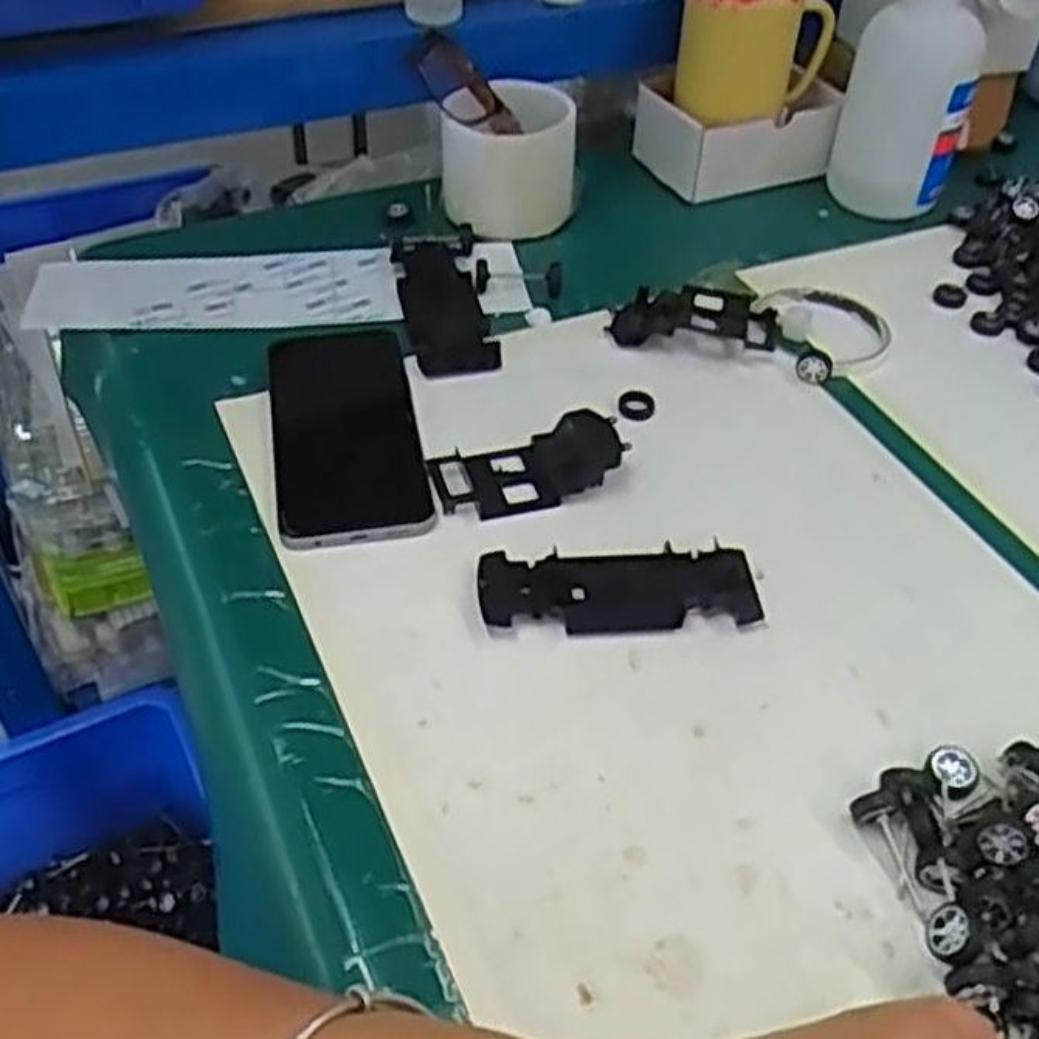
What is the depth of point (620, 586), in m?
0.484
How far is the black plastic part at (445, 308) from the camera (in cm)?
65.3
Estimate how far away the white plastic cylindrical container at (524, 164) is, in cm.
71.2
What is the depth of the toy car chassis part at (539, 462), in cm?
54.0
